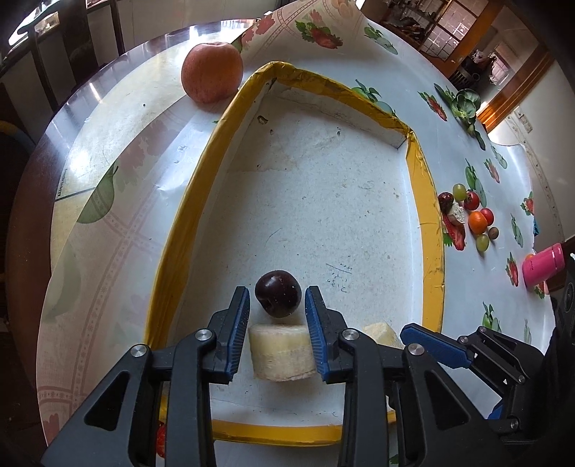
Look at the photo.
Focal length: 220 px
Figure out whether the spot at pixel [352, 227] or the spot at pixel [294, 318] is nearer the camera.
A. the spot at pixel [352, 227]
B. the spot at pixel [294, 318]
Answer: B
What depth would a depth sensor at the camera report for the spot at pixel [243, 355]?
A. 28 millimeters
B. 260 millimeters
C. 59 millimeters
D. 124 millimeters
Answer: D
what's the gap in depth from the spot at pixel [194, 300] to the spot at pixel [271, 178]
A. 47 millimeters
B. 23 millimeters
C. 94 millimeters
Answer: A
